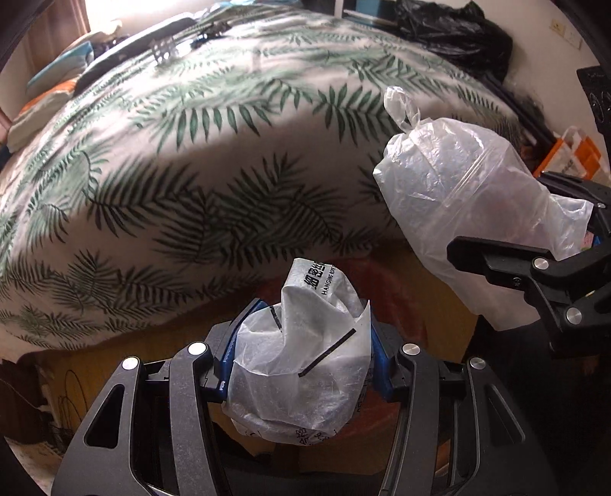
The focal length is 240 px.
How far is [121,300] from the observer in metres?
0.227

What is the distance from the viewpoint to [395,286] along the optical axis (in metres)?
0.367

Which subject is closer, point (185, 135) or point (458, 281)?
point (458, 281)

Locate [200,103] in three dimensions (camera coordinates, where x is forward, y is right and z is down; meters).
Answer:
(0.174, -0.096, -0.136)

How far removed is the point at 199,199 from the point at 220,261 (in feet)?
0.321

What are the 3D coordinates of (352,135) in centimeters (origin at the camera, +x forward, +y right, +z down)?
(17.6, 4.1, -9.4)

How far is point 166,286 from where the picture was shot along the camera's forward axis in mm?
243

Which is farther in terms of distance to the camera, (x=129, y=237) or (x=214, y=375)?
(x=129, y=237)

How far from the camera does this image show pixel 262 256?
0.290 metres

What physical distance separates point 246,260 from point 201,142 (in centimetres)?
16.2

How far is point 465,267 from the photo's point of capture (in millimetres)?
85

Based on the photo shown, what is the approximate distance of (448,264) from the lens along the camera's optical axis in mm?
99

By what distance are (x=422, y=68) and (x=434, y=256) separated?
320 millimetres

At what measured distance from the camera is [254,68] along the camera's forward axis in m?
0.211

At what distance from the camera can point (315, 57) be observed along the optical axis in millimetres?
225

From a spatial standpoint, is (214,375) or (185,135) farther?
(185,135)

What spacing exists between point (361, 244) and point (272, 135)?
0.729 feet
